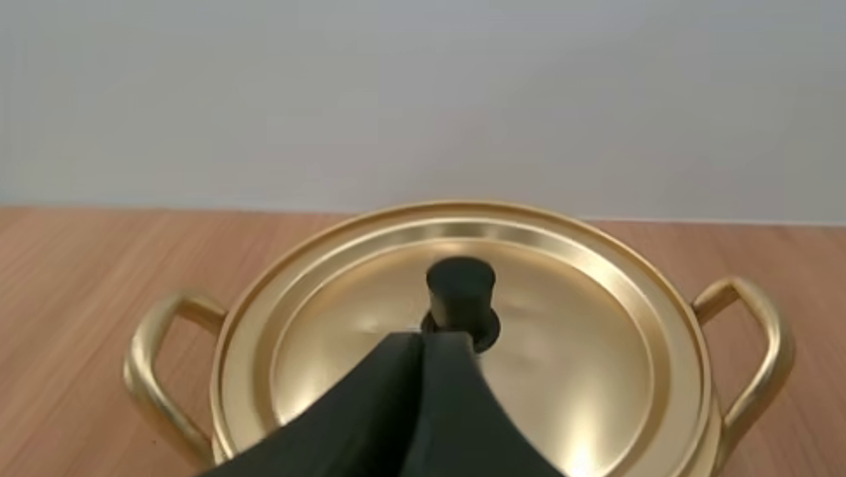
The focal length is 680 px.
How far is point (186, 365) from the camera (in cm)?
31.7
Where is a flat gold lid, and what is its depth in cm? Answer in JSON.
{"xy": [593, 373], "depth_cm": 21.8}
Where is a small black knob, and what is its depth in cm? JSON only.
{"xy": [463, 292], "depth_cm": 20.8}
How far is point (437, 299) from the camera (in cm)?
20.8
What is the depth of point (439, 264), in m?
0.217
